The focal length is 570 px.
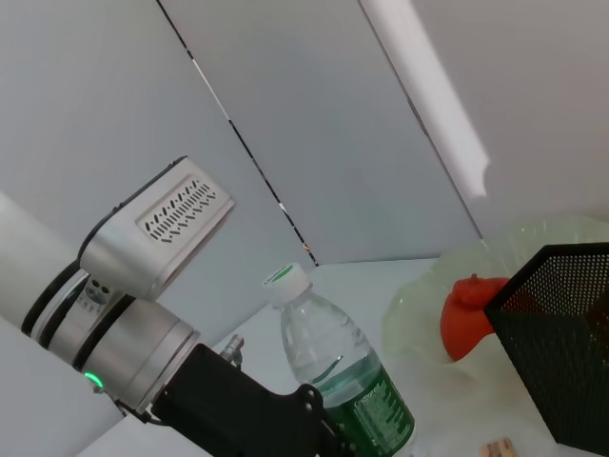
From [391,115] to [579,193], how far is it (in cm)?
23.2

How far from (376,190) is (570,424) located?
47.5 centimetres

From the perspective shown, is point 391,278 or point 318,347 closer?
point 318,347

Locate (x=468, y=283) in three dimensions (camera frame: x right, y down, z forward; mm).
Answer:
(137, 47, 503)

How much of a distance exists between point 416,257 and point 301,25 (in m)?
0.347

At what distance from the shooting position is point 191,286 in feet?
3.086

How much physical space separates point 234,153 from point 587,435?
740 mm

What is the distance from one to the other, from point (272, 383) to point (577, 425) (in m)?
0.402

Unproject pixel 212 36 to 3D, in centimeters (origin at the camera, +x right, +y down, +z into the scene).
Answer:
(-14.8, -29.1, 87.4)

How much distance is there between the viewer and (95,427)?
869mm

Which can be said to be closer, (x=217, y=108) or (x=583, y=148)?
(x=583, y=148)

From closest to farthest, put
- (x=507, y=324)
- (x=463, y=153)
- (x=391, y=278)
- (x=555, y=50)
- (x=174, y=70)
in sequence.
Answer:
(x=507, y=324) < (x=555, y=50) < (x=463, y=153) < (x=391, y=278) < (x=174, y=70)

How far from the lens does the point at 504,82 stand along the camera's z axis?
21.65 inches

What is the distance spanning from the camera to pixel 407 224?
0.783 meters

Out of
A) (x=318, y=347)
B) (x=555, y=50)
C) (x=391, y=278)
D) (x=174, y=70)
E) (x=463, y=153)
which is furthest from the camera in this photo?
(x=174, y=70)

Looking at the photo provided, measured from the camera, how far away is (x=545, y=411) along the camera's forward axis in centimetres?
36.9

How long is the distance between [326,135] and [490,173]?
25.8 cm

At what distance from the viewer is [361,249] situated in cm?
90.8

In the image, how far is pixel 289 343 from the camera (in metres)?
0.407

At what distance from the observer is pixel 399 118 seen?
0.682m

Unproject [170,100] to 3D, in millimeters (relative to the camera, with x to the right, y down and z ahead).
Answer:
(-225, -208, 931)

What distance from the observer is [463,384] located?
1.605 feet
